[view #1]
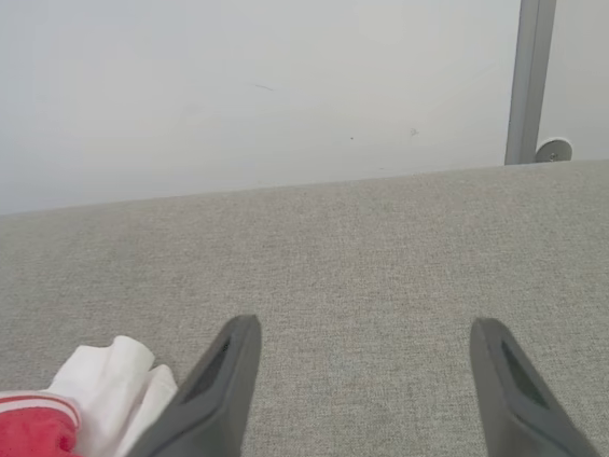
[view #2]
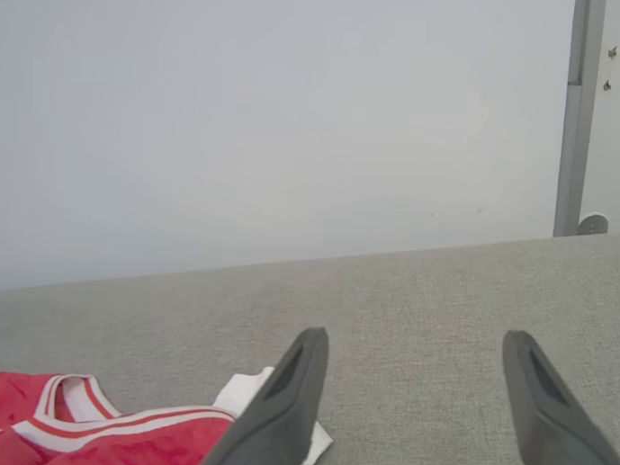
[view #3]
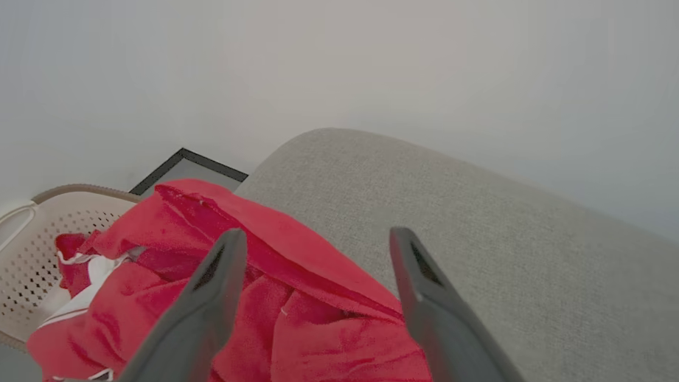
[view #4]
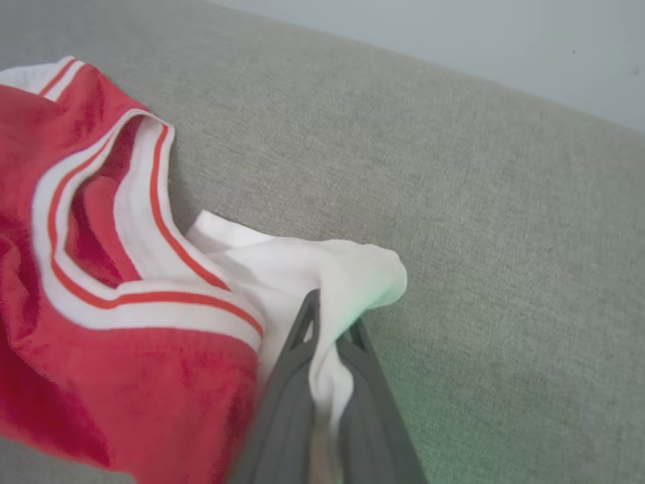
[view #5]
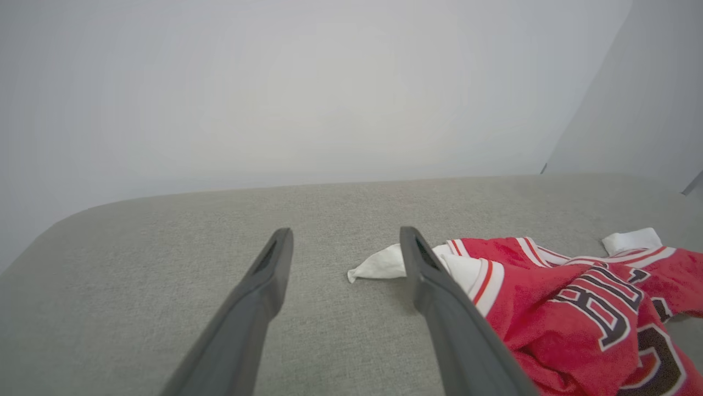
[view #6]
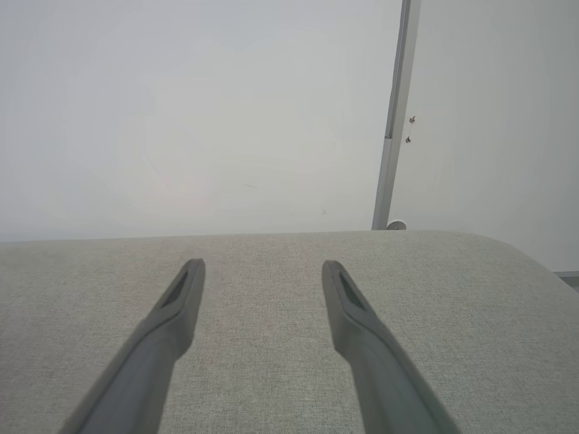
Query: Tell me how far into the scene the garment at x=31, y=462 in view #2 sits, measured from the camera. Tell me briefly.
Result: Around 9.3 in.
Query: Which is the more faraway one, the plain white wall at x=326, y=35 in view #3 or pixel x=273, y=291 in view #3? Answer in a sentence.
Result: That's the plain white wall at x=326, y=35 in view #3.
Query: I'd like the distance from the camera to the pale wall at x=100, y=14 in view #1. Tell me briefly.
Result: Roughly 19.0 in from the viewpoint.
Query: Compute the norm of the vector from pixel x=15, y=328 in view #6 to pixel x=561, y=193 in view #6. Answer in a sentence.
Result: I'd say 38.2 in.
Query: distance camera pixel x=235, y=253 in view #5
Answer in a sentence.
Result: The camera is 10.7 in from pixel x=235, y=253 in view #5.
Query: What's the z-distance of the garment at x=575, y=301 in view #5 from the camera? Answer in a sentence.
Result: The camera is 7.3 in from the garment at x=575, y=301 in view #5.
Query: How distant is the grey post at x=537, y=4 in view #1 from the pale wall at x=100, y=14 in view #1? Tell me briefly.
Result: Roughly 15.9 in in a straight line.
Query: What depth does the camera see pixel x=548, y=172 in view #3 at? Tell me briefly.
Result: Close to 18.9 in.
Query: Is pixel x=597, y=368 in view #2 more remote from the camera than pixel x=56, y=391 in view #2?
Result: No
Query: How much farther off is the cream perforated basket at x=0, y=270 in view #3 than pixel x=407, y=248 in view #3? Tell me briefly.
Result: About 14.6 in.
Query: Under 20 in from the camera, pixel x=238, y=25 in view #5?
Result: Yes
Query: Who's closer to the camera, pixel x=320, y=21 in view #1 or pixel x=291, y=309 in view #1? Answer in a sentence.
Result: I'd say pixel x=291, y=309 in view #1.
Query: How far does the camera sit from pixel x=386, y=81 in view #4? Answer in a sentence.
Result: It's roughly 9.1 in from the lens.
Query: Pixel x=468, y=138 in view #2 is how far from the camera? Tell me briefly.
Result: Depth: 20.0 in.
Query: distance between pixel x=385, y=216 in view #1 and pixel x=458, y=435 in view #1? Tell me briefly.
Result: roughly 6.4 in
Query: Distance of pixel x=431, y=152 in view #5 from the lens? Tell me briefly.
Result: 23.2 in.
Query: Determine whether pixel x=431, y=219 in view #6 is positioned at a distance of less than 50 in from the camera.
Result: Yes
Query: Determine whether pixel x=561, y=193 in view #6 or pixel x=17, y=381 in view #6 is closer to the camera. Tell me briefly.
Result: pixel x=17, y=381 in view #6
